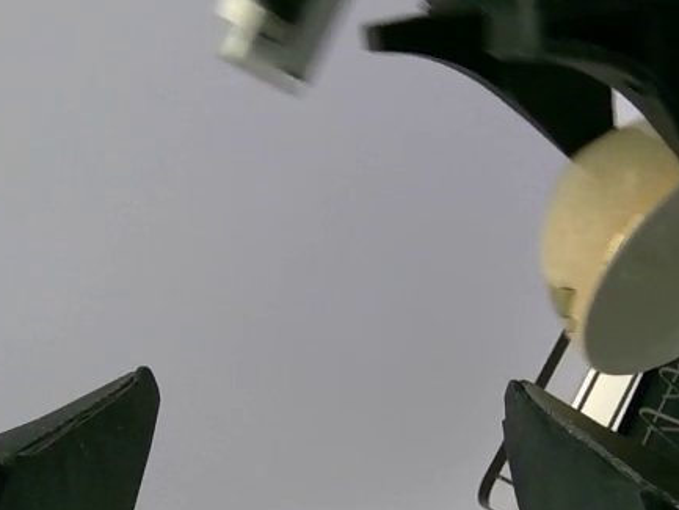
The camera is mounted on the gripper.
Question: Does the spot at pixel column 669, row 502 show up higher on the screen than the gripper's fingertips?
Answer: no

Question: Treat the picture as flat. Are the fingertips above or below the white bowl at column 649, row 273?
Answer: below

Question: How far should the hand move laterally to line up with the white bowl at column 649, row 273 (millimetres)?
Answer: 115mm to the right

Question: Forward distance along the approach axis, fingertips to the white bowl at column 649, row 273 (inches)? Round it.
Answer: 3in

